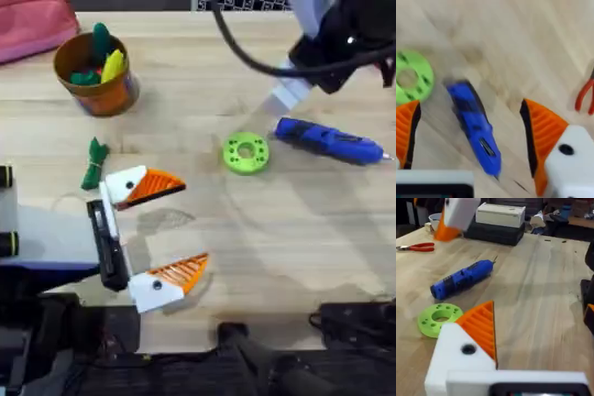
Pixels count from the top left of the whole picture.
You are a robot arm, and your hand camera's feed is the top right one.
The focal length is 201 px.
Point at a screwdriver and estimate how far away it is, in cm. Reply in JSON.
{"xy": [476, 129], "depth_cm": 37.6}
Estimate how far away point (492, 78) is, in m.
0.408
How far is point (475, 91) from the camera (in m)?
0.377
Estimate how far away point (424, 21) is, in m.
0.345
